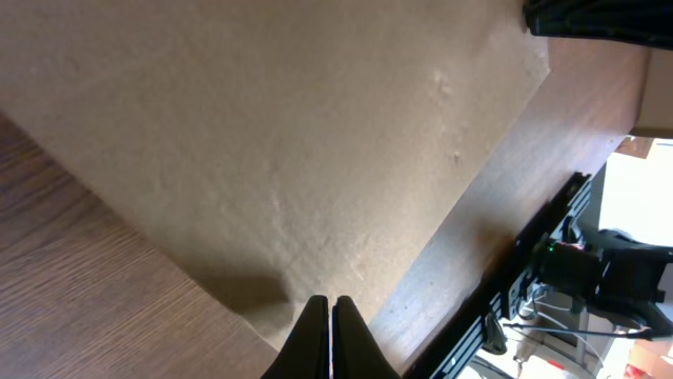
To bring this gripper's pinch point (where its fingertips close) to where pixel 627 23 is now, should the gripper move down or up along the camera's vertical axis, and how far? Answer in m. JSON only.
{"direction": "up", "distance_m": 0.105}

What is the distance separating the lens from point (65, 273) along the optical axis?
15.6 centimetres

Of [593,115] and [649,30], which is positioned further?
[593,115]

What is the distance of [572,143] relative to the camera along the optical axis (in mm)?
525

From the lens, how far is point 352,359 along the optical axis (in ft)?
0.20

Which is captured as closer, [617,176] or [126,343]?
[126,343]

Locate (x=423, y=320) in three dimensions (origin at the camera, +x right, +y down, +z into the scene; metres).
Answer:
(0.092, 0.139, 0.366)

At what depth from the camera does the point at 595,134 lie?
1.917ft

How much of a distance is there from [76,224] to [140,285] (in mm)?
44

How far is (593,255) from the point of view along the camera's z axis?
0.44 m

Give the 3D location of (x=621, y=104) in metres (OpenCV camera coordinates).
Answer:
(0.539, -0.163, 0.640)

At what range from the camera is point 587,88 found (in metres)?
0.51

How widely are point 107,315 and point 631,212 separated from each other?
259.5 centimetres

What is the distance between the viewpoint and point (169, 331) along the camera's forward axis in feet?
0.63

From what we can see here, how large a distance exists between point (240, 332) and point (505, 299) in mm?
356

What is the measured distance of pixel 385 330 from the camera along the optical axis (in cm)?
32.6

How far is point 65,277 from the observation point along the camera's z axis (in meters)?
0.16

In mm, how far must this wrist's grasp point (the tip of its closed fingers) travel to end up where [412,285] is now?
261

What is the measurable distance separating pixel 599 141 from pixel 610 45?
0.549ft

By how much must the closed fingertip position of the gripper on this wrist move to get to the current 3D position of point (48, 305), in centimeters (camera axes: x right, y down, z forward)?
(-13.1, 1.9, 5.9)

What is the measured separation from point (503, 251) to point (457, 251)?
119mm

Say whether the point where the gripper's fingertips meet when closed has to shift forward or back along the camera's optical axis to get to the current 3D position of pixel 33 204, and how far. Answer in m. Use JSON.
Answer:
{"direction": "forward", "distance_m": 0.048}

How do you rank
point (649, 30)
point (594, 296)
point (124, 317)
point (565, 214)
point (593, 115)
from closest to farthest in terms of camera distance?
point (649, 30), point (124, 317), point (594, 296), point (565, 214), point (593, 115)

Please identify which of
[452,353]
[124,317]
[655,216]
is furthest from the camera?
[655,216]

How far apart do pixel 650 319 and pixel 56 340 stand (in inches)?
21.12

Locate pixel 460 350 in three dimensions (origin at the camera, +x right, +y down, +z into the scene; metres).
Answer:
(0.143, 0.186, 0.397)

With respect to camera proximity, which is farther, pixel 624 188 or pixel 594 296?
pixel 624 188
